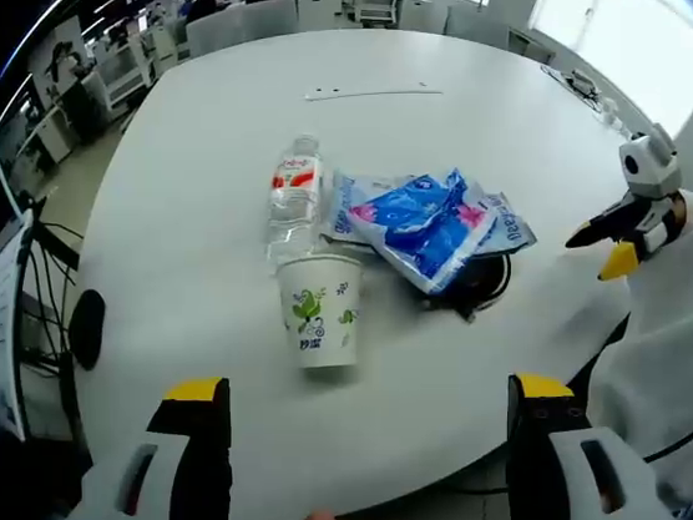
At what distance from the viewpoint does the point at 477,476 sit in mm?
163

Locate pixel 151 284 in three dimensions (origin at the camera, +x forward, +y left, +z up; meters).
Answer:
(0.249, 0.233, -0.028)

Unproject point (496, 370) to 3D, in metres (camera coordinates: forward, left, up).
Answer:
(0.214, -0.147, -0.111)

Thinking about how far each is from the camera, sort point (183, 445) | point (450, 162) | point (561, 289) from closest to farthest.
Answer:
1. point (183, 445)
2. point (561, 289)
3. point (450, 162)

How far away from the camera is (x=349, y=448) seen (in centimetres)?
18.5

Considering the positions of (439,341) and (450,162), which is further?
(450,162)

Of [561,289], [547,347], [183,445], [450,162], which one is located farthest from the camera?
[450,162]

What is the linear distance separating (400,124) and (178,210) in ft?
1.174

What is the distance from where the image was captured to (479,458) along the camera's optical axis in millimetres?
173

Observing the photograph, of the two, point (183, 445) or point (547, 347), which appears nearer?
point (183, 445)

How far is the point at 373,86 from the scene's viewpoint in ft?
1.469

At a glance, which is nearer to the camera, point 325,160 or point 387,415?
point 387,415

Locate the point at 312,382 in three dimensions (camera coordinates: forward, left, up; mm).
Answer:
(212, 32, -106)

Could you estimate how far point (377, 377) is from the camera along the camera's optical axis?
0.215m

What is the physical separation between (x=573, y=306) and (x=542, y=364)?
0.103 metres

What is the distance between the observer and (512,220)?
24.3cm

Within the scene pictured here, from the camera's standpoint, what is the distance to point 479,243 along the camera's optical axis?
0.230 m

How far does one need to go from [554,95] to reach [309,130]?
95.3 cm

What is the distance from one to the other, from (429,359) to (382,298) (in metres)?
0.074

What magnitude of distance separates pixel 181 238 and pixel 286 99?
1.047ft

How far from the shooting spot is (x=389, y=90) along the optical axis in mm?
443

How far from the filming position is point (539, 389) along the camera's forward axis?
75 millimetres

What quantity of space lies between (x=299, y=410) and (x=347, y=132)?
1.197 ft
